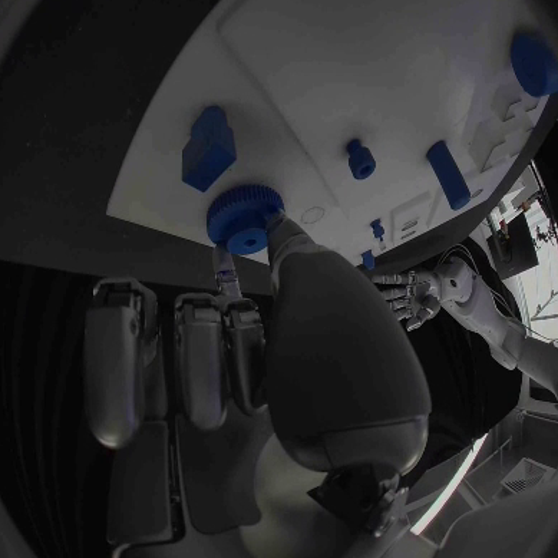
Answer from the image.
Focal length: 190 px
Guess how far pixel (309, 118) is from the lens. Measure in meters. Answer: 0.073 m.
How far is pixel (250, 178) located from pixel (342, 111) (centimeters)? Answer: 6.5 cm.
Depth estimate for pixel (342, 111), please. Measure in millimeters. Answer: 72 mm.
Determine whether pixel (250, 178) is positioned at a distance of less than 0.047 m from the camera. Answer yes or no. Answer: No.
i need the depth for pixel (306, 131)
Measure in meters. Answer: 0.079 m.
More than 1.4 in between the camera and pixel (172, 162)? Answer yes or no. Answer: Yes.
